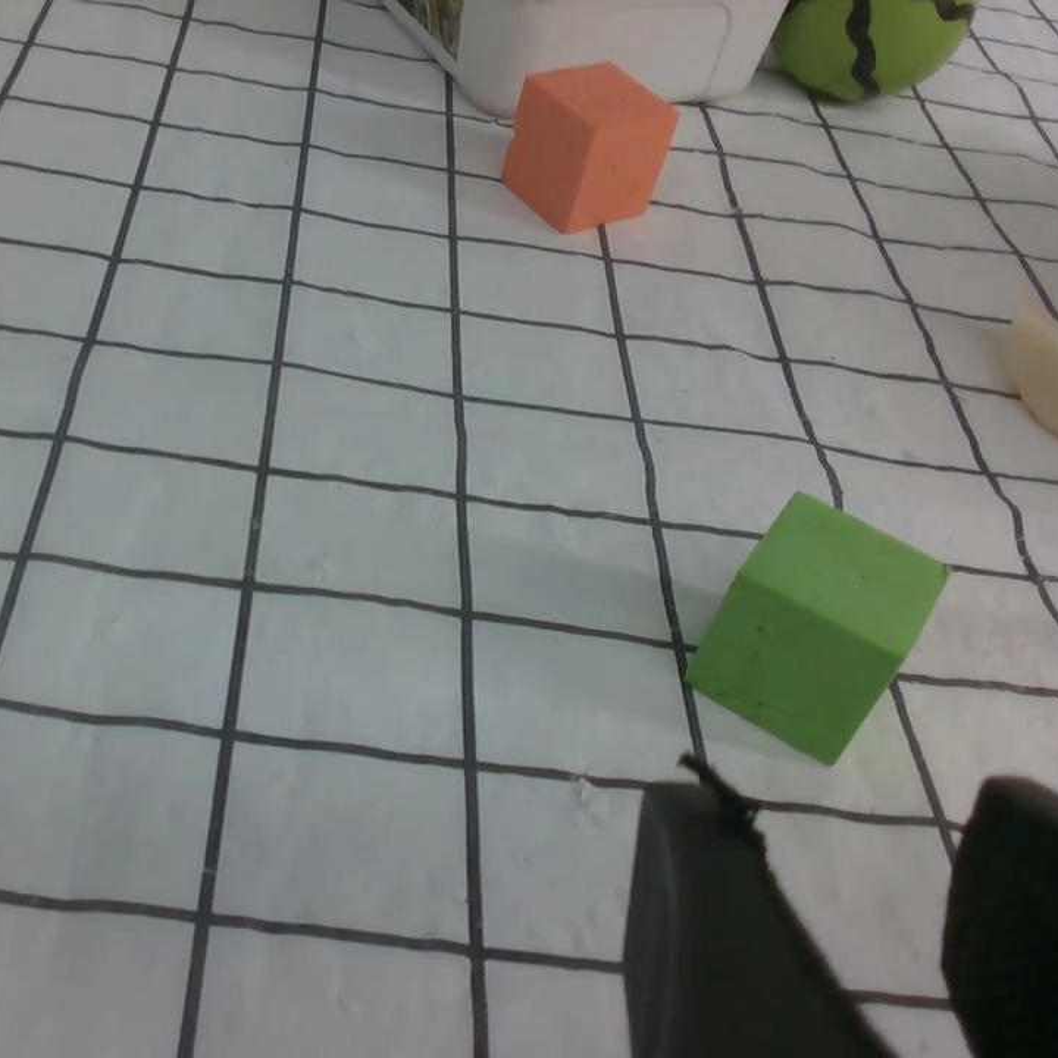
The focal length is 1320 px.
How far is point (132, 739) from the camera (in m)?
0.263
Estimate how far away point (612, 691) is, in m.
0.292
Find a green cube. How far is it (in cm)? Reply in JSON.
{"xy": [816, 625], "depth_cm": 26.6}
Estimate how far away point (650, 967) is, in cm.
10.6
